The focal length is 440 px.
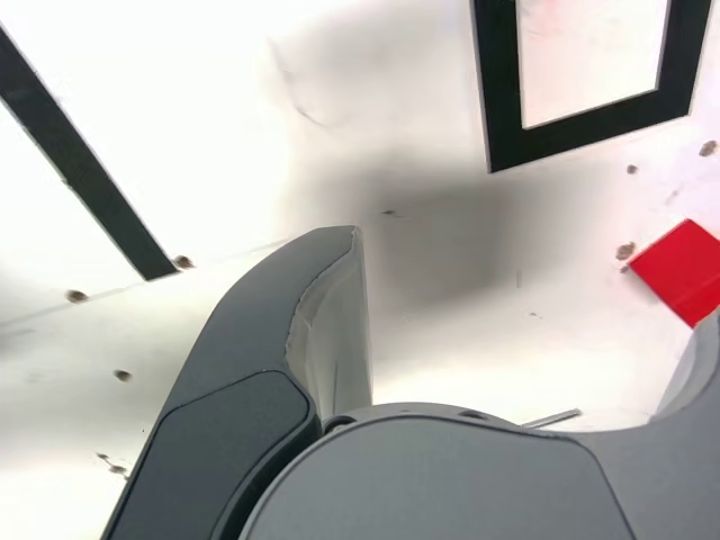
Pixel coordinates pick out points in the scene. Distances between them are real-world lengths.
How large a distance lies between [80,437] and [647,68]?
40.8 centimetres

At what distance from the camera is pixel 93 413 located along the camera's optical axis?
29.9cm

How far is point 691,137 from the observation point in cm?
21.6

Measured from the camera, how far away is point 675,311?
9.17 inches

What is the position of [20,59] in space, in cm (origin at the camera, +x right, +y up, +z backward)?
(-12.9, 8.1, -16.7)

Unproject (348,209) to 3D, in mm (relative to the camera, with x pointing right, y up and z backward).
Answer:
(-4, 31, -222)

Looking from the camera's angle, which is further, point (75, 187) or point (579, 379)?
point (579, 379)

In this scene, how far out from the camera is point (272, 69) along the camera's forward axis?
0.178 metres

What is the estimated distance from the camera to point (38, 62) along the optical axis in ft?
0.552

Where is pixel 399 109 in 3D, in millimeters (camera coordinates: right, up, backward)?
(19, 71, -193)

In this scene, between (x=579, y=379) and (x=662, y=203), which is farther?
(x=579, y=379)

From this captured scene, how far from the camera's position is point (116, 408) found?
29.8 cm

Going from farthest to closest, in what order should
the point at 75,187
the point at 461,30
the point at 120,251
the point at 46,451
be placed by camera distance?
the point at 46,451, the point at 120,251, the point at 75,187, the point at 461,30

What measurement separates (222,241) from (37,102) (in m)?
0.094

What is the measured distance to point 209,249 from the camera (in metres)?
0.228

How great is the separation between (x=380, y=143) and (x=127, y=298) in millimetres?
162

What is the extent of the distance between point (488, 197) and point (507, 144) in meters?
0.028

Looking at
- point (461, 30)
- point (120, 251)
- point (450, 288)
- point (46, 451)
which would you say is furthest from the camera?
point (46, 451)

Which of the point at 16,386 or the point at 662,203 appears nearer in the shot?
the point at 662,203

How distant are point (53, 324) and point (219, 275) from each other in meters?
0.103

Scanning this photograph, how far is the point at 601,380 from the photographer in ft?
1.090

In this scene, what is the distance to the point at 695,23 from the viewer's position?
18.3cm

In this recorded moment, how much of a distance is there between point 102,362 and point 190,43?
0.655 feet
